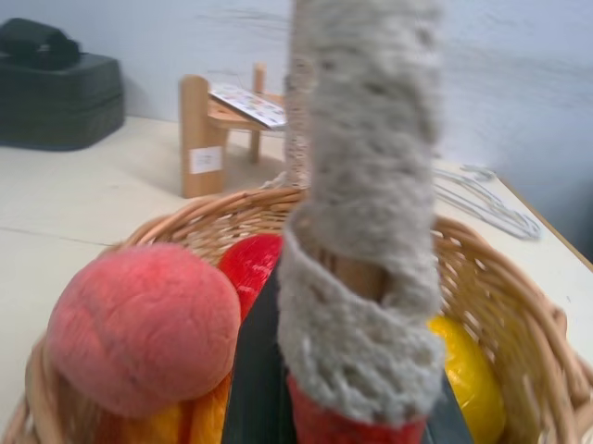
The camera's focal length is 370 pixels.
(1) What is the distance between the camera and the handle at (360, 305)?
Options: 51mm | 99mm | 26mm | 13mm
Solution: 51mm
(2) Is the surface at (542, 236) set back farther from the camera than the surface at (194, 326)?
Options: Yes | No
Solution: Yes
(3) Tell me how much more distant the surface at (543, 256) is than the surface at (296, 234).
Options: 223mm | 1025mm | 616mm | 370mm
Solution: 370mm
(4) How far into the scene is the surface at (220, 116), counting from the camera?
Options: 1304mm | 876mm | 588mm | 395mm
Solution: 395mm
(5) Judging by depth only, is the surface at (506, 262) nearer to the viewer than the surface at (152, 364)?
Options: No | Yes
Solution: No
